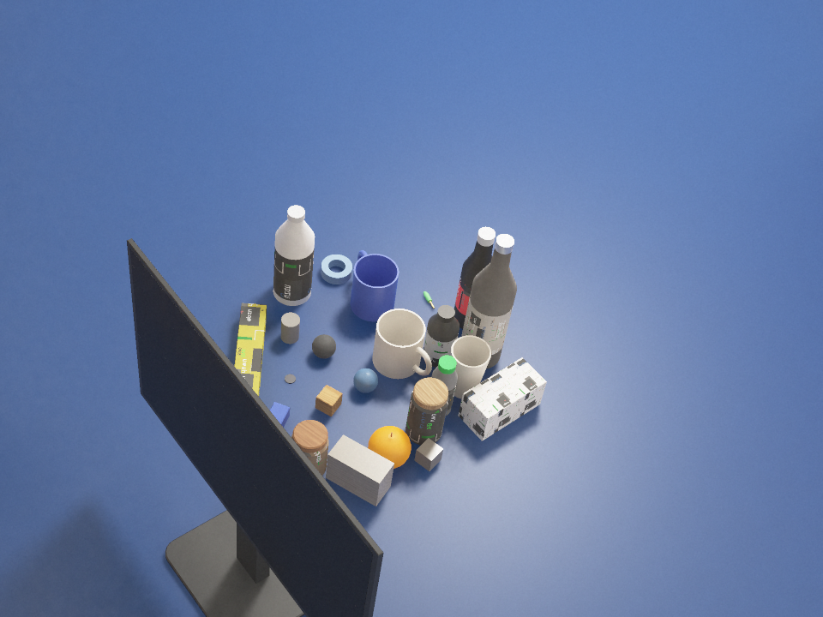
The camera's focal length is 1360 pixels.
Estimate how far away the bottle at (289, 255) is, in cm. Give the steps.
Real span: about 6.8 cm
Edge pixels: (274, 255), (312, 256)
Apparent span = sqrt((312 - 274)^2 + (256 - 255)^2) = 38 px
Depth = focal length * real span / apparent span = 1360 * 6.8 / 38 = 243.4 cm
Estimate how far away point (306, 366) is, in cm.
238.8
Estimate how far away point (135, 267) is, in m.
1.88
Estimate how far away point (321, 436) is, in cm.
217.8
